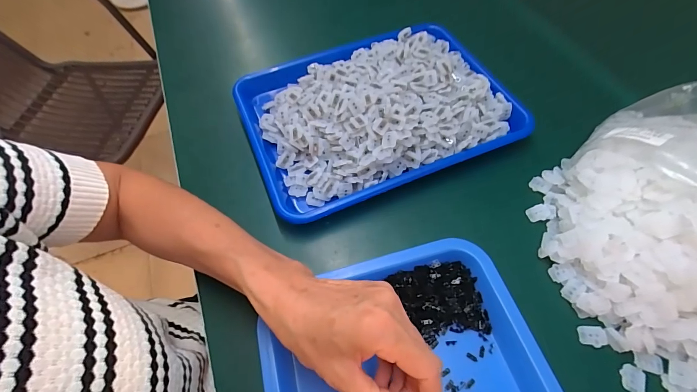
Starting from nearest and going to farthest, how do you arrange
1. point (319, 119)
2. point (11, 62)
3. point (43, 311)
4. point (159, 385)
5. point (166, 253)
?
point (43, 311) < point (159, 385) < point (166, 253) < point (319, 119) < point (11, 62)

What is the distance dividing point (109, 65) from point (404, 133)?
1120 mm

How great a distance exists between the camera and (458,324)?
12.00 inches

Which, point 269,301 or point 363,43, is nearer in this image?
point 269,301

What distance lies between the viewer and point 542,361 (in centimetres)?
28.5

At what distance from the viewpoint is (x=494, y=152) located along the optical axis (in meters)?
0.382

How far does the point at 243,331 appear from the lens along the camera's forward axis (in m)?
0.335

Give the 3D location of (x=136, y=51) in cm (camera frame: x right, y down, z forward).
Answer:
(-118.7, -80.8, 184.1)

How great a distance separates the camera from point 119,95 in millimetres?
1020

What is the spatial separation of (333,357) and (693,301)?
0.985 ft

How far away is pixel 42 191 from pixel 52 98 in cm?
104.4

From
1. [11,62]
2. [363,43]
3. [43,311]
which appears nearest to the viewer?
[43,311]

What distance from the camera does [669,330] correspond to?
0.909 feet

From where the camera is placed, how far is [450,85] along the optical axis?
41.8cm

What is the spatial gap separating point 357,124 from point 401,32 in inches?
7.80

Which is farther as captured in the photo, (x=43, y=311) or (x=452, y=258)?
(x=452, y=258)

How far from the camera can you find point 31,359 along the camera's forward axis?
17.0 centimetres

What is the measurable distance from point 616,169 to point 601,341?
6.31 inches

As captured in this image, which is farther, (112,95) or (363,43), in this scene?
(112,95)

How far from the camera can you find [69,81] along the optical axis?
1014mm

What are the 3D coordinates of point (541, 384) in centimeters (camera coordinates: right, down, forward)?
(16.3, 16.0, 27.8)

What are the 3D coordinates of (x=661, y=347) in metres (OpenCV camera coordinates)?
(0.274, 0.133, 0.288)

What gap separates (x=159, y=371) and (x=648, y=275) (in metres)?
0.396
